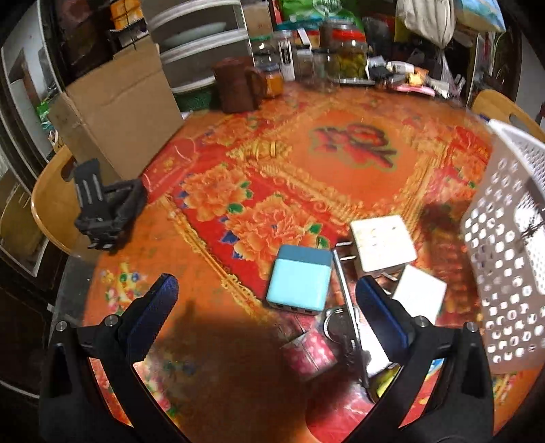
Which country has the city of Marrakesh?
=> Morocco
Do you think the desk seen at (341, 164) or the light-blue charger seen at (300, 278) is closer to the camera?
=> the light-blue charger
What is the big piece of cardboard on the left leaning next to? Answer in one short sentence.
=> It is next to a stack of drawers at the back left of the table.
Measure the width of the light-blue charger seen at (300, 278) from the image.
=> 0.043 meters
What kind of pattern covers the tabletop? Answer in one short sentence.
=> It has a floral pattern with large orange flowers on a red-orange background.
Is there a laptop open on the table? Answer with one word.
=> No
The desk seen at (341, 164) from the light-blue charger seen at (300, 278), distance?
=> 0.177 meters
